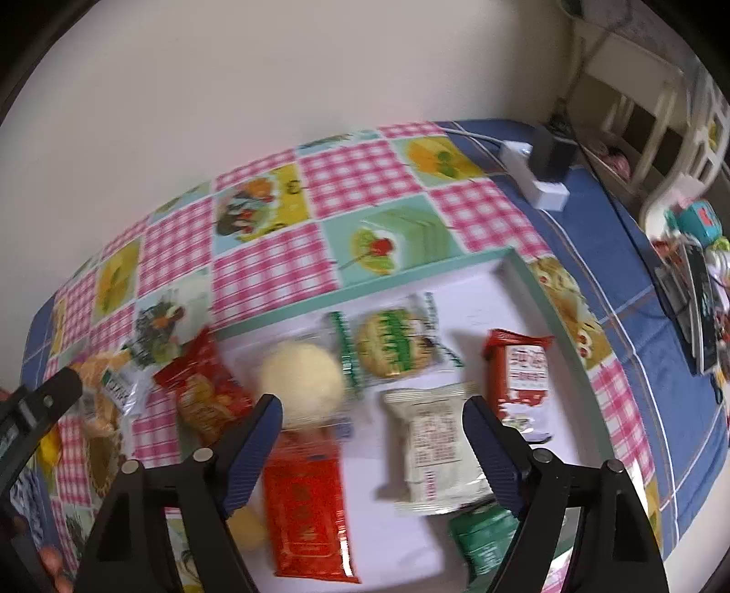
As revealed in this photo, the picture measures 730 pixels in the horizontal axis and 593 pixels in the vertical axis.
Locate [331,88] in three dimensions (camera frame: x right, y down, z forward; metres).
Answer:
(-0.053, -0.319, 0.284)

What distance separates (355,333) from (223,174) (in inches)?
12.89

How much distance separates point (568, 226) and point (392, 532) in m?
0.35

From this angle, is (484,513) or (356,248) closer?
(484,513)

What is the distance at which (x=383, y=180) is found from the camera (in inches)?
11.71

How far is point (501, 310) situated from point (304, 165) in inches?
11.46

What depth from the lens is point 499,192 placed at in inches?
11.10

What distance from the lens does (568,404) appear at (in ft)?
0.56

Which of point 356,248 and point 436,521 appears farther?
point 356,248

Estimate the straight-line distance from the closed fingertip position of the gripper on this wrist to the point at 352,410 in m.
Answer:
0.07

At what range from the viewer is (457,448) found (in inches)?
5.98

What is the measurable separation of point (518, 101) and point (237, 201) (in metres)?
0.52

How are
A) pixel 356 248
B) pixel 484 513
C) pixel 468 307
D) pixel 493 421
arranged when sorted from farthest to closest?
1. pixel 356 248
2. pixel 468 307
3. pixel 484 513
4. pixel 493 421

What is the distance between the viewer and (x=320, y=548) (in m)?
0.13

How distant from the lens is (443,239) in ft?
0.83

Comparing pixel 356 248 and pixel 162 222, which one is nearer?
pixel 356 248

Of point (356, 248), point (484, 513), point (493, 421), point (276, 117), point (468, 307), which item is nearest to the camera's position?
point (493, 421)

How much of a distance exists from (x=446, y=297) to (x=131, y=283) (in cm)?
38.2

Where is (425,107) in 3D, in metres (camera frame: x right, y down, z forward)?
(0.089, -0.338, 0.343)

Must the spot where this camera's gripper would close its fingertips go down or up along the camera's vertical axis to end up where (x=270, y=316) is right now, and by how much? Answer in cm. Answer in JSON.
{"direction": "up", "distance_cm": 4.0}

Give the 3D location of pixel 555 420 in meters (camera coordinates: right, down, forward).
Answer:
(0.140, 0.075, 0.167)

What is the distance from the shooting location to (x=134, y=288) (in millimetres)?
265

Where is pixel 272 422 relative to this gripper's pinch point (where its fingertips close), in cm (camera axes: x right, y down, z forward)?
(-3.9, 0.2, -3.1)

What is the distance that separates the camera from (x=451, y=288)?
223 mm

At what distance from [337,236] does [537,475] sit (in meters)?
0.25

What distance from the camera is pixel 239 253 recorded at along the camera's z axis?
0.875 ft

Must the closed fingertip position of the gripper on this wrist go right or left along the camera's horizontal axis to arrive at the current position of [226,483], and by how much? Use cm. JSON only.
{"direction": "left", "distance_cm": 4.0}
